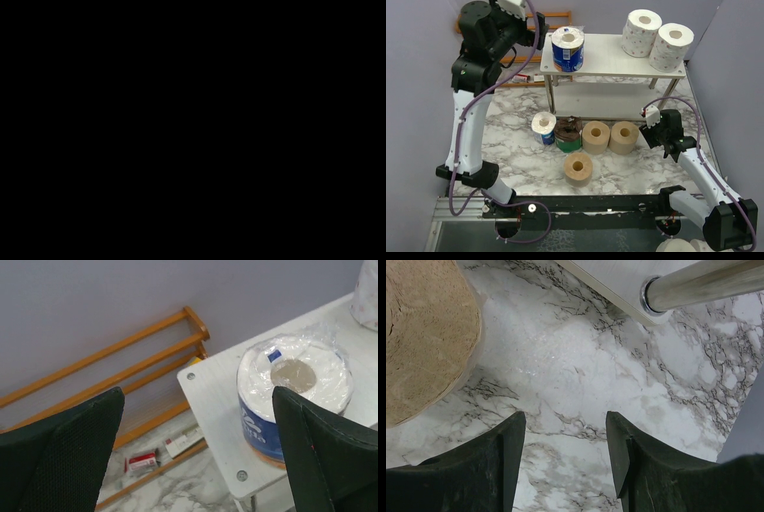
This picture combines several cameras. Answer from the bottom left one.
Horizontally speaking, is the orange rack near 130,370 right of the tool tip? Reply YES or NO. Answer: NO
Does the blue roll near 260,390 appear on the left or right relative to the tool tip? Tell me briefly. Answer: The blue roll near 260,390? right.
What's the approach-axis offset to the orange rack near 130,370 from the fingertips in centimetres? No need to be exact. Tell me briefly. Answer: About 22 cm, forward only.
